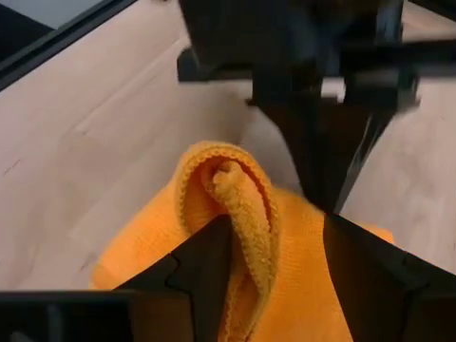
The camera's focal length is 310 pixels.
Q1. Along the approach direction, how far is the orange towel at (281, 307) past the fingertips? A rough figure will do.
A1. ~1 in

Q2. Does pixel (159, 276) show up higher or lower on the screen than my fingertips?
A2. lower

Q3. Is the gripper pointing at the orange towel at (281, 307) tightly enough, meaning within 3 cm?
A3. no

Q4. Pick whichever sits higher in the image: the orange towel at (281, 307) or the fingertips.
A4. the fingertips

